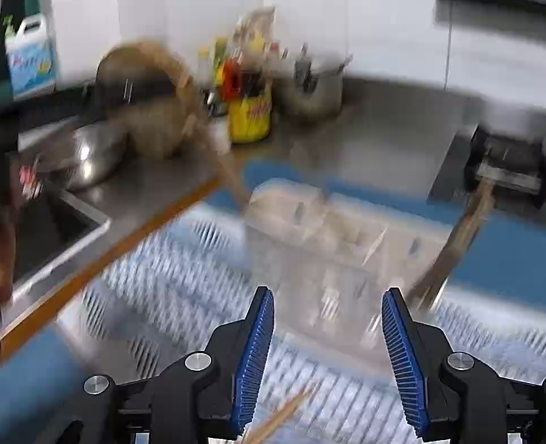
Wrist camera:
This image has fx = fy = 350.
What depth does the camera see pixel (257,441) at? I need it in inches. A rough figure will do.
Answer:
11 inches
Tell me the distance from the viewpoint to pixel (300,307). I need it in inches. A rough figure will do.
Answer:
13 inches
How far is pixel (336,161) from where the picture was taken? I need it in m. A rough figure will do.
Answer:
0.77 meters
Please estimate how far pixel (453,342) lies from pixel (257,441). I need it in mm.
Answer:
227 millimeters
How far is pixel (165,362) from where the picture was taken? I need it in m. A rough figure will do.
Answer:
0.36 meters
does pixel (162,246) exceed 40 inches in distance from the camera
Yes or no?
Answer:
no
